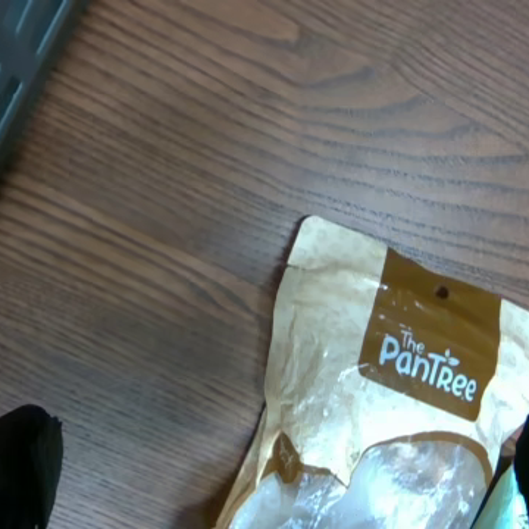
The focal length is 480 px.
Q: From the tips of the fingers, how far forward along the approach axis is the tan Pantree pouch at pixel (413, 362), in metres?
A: Close to 0.103 m.
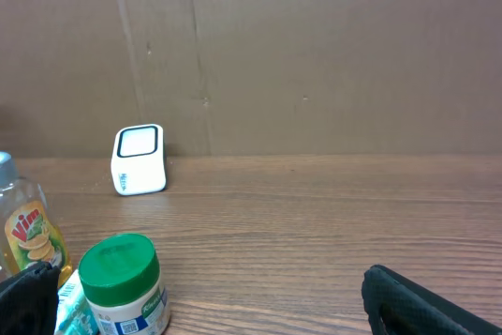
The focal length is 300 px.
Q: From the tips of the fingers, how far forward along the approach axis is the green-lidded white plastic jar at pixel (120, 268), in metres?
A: Close to 0.121 m.
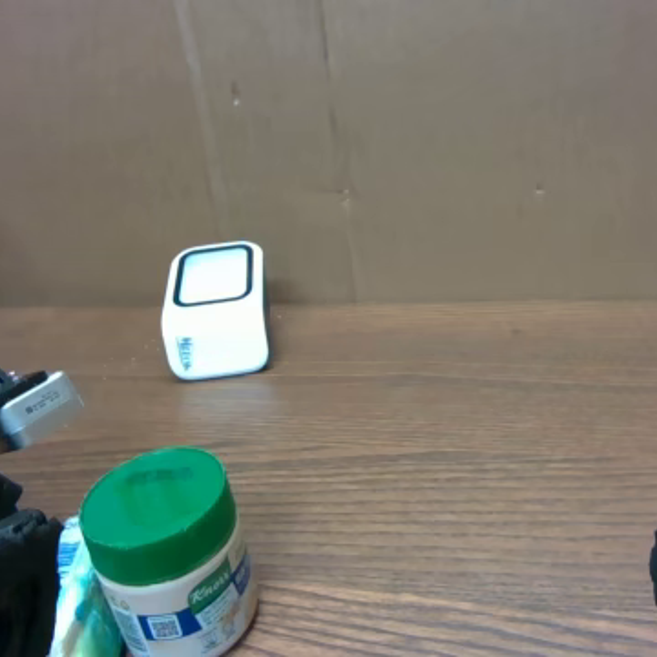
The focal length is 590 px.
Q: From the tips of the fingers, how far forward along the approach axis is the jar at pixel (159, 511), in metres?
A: Close to 0.127 m.
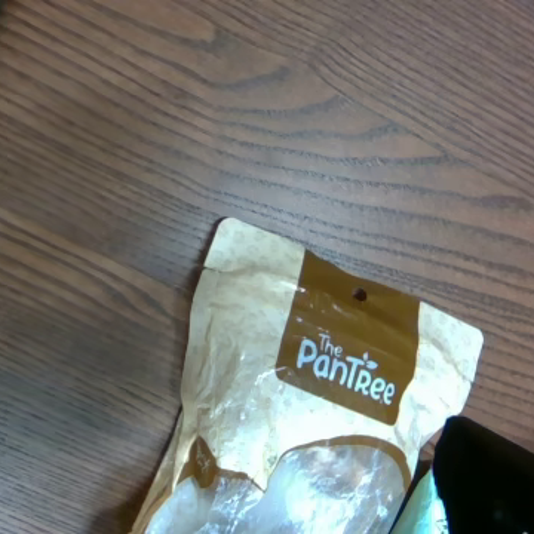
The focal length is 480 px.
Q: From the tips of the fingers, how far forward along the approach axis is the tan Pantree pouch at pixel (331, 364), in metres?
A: Close to 0.103 m.
